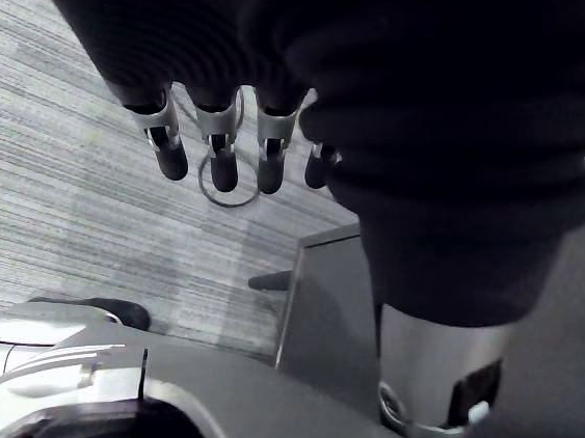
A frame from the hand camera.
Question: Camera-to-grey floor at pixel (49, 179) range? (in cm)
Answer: 51.8 cm

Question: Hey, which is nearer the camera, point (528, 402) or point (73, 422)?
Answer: Point (73, 422)

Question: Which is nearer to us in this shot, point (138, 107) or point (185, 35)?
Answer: Point (185, 35)

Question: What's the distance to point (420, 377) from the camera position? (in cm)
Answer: 6.6 cm

